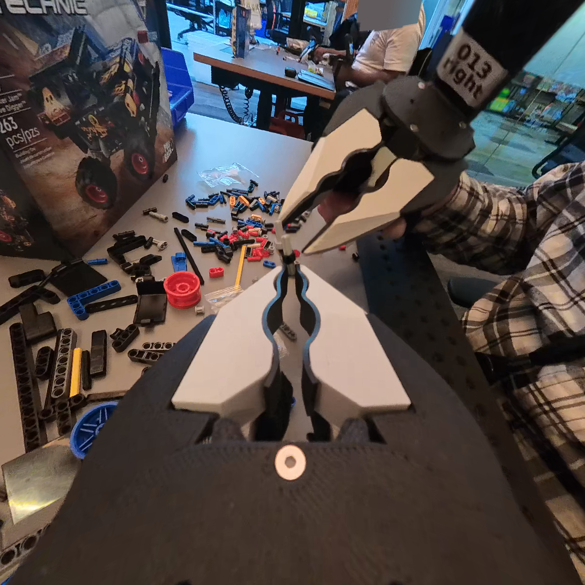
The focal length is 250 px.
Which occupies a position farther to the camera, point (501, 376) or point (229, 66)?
point (229, 66)

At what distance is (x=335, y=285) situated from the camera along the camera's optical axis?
0.959ft

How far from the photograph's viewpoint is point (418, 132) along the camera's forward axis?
0.163 meters

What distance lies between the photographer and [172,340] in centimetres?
21.1

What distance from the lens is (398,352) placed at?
0.079 metres

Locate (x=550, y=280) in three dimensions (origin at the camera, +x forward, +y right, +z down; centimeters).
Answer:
(21.9, 23.1, -1.1)

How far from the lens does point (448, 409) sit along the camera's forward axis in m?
0.062

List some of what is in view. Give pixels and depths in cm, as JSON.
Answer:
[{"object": "blue wheel", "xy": [90, 424], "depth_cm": 14.9}, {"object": "red wheel hub", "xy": [182, 289], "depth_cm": 23.4}]

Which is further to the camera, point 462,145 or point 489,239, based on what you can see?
point 489,239

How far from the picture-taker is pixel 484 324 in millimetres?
275

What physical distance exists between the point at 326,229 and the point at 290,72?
5.431 ft

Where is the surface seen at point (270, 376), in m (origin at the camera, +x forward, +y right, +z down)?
(0.072, -0.006, 0.024)

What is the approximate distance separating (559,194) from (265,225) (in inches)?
13.92

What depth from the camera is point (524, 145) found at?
3.616 metres

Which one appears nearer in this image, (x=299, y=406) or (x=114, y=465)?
(x=114, y=465)

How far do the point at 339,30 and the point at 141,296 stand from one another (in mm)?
2784

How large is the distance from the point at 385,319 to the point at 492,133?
5058mm

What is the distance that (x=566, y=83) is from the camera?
2.114 m
